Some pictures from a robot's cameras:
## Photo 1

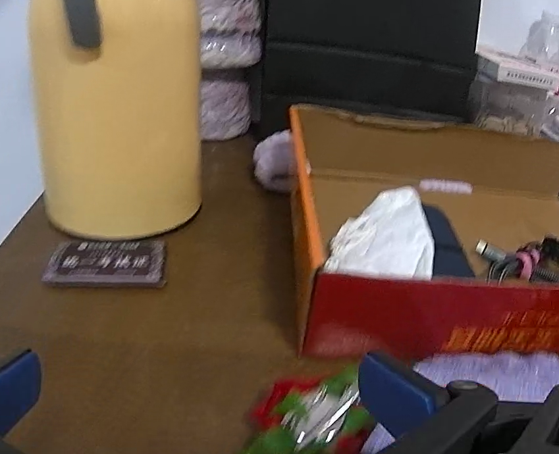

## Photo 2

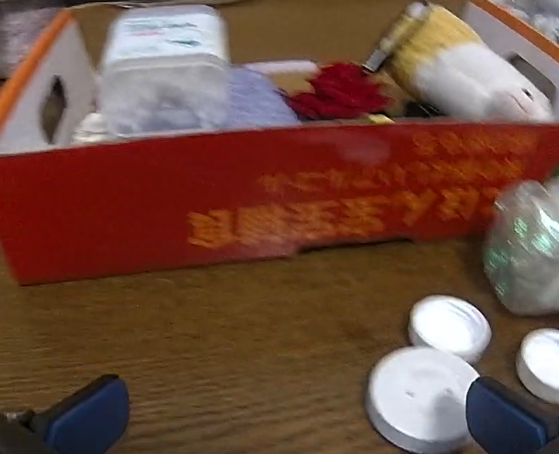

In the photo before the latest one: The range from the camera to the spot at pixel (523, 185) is 0.47 meters.
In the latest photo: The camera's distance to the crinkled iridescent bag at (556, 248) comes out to 0.18 meters.
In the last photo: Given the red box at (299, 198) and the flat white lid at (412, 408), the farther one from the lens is the red box.
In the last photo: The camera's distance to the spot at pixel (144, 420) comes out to 0.16 meters.
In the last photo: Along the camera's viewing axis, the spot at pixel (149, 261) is 0.22 meters out.
